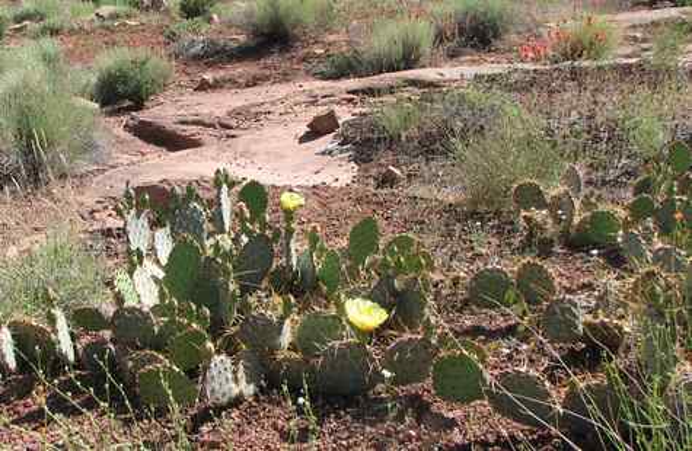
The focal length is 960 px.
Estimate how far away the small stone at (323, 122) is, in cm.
868.8
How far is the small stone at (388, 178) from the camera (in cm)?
685.2
